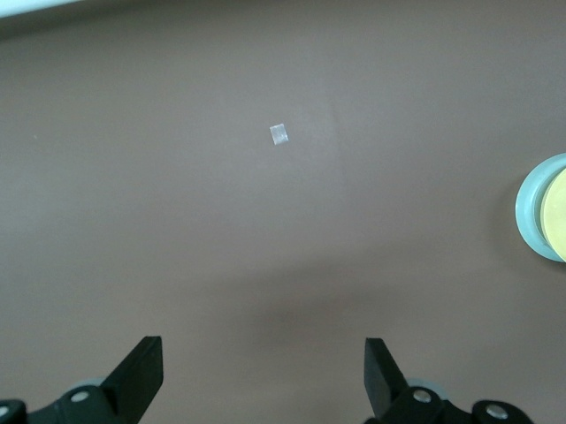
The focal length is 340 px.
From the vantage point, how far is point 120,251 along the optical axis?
59.5 centimetres

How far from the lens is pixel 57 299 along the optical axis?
1.996 ft

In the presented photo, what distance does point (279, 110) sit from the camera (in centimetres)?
55.8

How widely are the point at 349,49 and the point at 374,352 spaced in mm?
524

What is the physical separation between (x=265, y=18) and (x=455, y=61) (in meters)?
0.308

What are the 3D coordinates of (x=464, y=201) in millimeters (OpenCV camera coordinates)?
(295, -23, 561)

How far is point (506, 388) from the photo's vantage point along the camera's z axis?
58.4 centimetres

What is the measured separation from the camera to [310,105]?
55.5cm

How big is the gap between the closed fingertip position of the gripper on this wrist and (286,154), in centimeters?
43.3

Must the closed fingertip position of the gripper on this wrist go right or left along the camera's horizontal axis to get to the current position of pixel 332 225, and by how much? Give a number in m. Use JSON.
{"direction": "right", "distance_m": 0.088}

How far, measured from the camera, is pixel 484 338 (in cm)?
58.0

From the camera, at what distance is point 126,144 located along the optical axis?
0.575 m

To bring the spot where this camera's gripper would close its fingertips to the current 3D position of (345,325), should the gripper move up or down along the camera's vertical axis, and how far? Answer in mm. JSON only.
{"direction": "down", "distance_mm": 126}

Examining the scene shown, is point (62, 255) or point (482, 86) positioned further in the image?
point (62, 255)

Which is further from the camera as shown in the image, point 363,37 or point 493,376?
point 493,376

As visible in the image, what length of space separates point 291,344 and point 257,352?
6.1 cm

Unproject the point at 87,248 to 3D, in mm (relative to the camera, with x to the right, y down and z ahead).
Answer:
(-347, 58, 597)

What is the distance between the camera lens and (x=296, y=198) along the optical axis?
0.572 metres

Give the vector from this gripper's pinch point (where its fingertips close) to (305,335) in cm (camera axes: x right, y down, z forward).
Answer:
(4.5, 14.5, 42.9)

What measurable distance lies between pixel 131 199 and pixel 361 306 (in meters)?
0.434

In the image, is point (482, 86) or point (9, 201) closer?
point (482, 86)

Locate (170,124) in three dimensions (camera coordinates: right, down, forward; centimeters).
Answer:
(-19.2, -15.3, 56.8)

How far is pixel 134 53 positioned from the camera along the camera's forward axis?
557 millimetres

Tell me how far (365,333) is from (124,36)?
0.639 metres

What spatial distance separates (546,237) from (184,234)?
1.817ft
